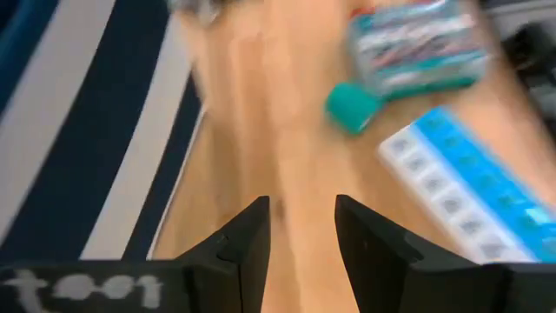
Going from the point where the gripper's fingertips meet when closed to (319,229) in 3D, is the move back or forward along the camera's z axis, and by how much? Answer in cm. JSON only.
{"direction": "forward", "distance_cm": 21.0}

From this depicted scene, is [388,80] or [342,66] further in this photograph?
[342,66]

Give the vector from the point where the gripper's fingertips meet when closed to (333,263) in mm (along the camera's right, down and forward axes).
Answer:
(48, 94, 196)

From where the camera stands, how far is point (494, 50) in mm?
389

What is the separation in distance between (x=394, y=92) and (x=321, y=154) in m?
0.116

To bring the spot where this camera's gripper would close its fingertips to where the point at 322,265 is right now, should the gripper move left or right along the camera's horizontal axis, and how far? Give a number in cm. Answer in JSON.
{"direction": "right", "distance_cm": 3.6}

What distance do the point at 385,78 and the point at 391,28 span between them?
76mm

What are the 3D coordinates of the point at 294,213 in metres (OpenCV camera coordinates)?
(0.017, 0.063, 0.328)

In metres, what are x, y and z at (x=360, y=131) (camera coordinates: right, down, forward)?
(0.104, -0.036, 0.360)

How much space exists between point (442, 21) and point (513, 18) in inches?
5.90

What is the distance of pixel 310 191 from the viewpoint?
337mm

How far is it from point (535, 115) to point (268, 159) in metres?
0.341

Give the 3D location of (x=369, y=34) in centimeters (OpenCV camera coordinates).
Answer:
(11.4, -15.9, 35.6)

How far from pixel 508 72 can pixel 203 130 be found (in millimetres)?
415

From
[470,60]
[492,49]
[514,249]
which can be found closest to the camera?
[514,249]

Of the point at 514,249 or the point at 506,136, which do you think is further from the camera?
the point at 506,136

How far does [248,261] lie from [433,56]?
14.37 inches

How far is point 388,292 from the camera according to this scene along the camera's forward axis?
0.067m

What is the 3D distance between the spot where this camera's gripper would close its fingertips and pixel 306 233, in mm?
220

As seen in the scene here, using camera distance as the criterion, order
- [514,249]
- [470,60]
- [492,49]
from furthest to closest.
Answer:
[492,49] → [470,60] → [514,249]

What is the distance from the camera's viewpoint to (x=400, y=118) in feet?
1.190

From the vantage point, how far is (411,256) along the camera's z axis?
6.1 centimetres

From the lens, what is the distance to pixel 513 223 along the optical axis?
276mm

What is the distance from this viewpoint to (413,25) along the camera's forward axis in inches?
13.97

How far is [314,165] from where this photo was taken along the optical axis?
348 mm

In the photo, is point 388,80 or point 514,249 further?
point 388,80

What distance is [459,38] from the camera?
343 millimetres
